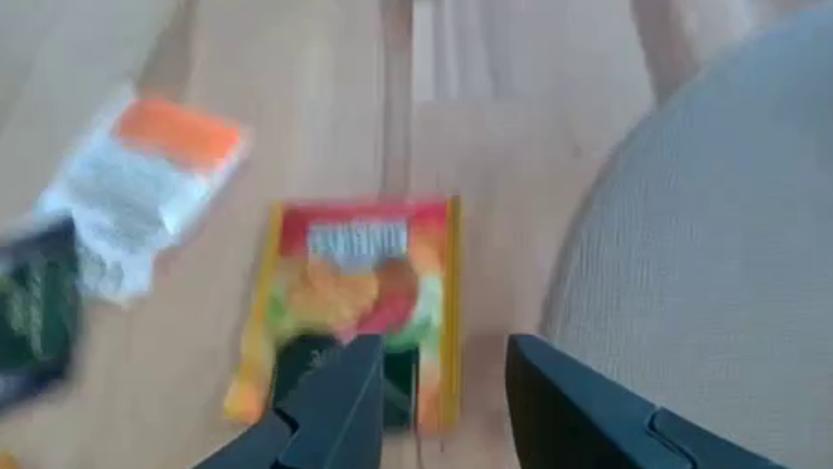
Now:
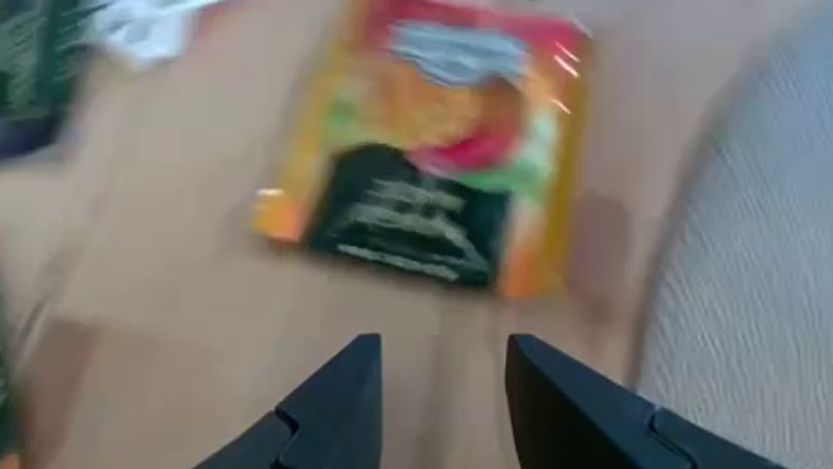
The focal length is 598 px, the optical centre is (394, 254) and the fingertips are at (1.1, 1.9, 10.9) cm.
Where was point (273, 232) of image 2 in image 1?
[241, 409]
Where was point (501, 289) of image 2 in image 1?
[417, 424]
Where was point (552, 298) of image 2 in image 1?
[456, 423]
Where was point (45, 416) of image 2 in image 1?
out of view
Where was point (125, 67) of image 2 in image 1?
[110, 309]
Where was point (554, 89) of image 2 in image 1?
[434, 255]
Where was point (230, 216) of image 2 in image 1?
[207, 406]
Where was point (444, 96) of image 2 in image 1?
[353, 279]
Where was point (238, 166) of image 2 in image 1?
[207, 368]
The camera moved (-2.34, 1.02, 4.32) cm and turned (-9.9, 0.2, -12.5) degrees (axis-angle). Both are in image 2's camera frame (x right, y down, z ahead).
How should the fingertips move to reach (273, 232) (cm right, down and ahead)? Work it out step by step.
In image 1: (241, 409)
Lens distortion: small
With the camera's turn undone = (241, 409) rotated by (9.9, -0.2, 12.5) degrees = (224, 268)
Parallax in x = 224 - 273 = -49 px
Pixels from centre = 224 - 394 = -170 px
Depth = (focal length * move right - pixels from centre * move ahead) / parallax = (598 * (-2.34) - (-170) * 4.32) / (-49) = (-1399.32 - (-734.4)) / (-49) = -664.92 / (-49) = 13.6 cm
Right of the camera = (x - centre x) * depth / focal length = (273 - 394) * 13.6 / 598 = -2.8 cm
Down from the camera = (y - centre y) * depth / focal length = (232 - 254) * 13.6 / 598 = -0.5 cm
From the fingertips = (right, down, depth) - fingertips = (-2.8, -0.5, 13.6) - (1.1, 1.9, 10.9) = (-3.9, -2.4, 2.7) cm
Between the fingers? no
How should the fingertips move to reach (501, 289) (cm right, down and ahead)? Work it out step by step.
In image 1: (417, 424)
Lens distortion: small
With the camera's turn undone = (417, 424) rotated by (9.9, -0.2, 12.5) degrees = (389, 318)
Parallax in x = 389 - 501 = -112 px
Pixels from centre = 389 - 394 = -5 px
Depth = (focal length * move right - pixels from centre * move ahead) / parallax = (598 * (-2.34) - (-5) * 4.32) / (-112) = (-1399.32 - (-21.6)) / (-112) = -1377.72 / (-112) = 12.3 cm
Right of the camera = (x - centre x) * depth / focal length = (501 - 394) * 12.3 / 598 = 2.2 cm
Down from the camera = (y - centre y) * depth / focal length = (289 - 254) * 12.3 / 598 = 0.7 cm
From the fingertips = (right, down, depth) - fingertips = (2.2, 0.7, 12.3) - (1.1, 1.9, 10.9) = (1.1, -1.2, 1.4) cm
Between the fingers? no
